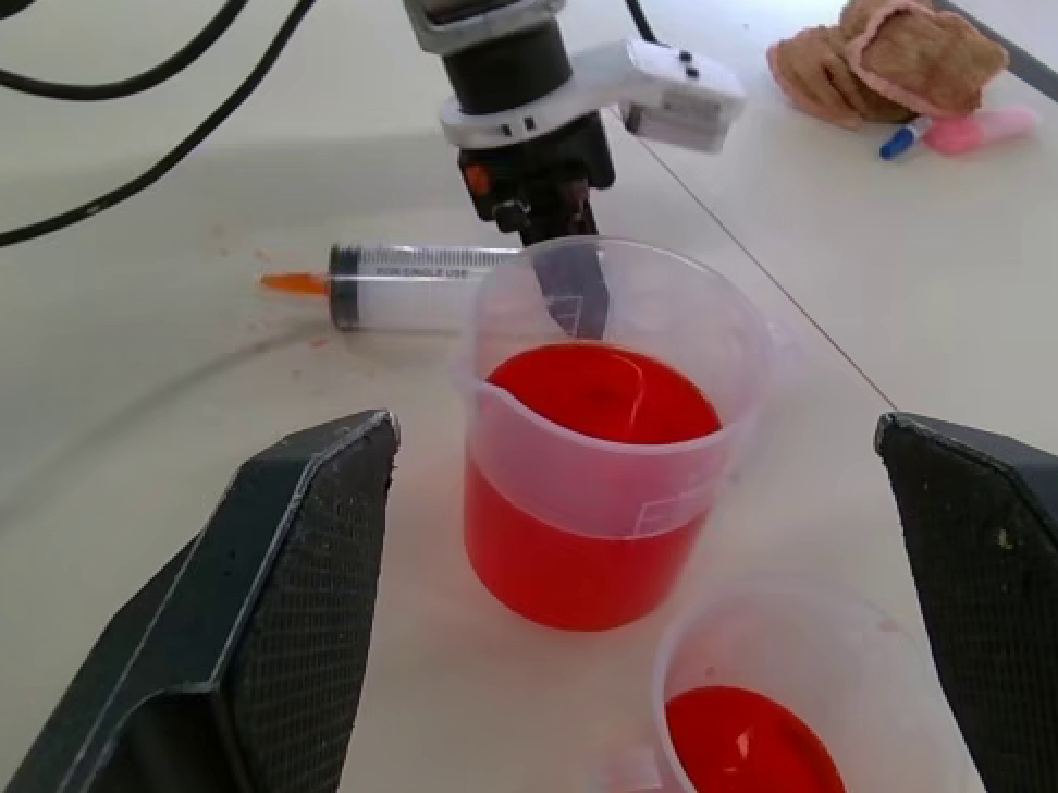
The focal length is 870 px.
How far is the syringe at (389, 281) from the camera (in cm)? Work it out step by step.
Physical span ≈ 3.9 cm
Endpoints: (389, 245), (389, 330)
Apparent span = 330 - 245 = 85 px
Depth = focal length × physical span / apparent span = 870 × 3.9 / 85 = 39.9 cm
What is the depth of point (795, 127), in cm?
62.0
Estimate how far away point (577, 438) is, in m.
0.229
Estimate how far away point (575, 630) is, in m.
0.298
